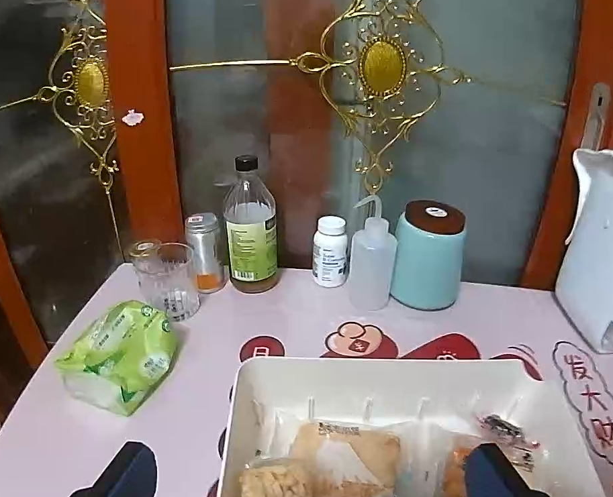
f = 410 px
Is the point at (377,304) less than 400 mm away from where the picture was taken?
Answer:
no
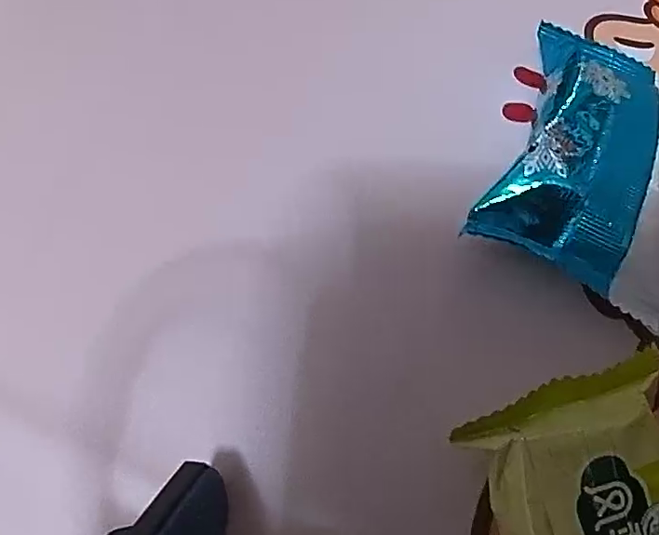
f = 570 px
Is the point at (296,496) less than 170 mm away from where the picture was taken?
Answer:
yes
